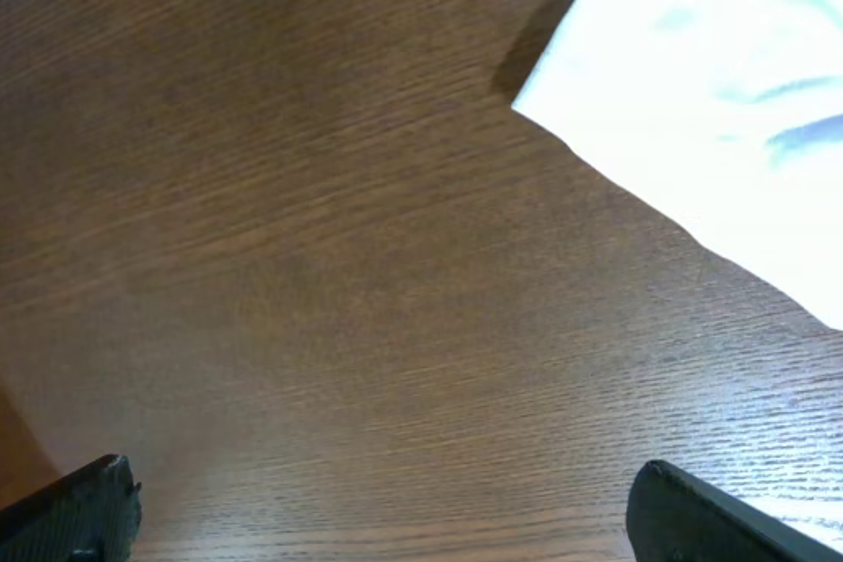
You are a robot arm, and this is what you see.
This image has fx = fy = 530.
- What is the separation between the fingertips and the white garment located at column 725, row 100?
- The fingertips are 168 mm from the white garment located at column 725, row 100.
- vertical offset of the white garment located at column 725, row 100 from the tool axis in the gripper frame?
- The gripper's vertical error to the white garment located at column 725, row 100, expressed in its own frame, is 57 mm up.
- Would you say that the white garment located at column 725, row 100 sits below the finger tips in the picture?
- No.
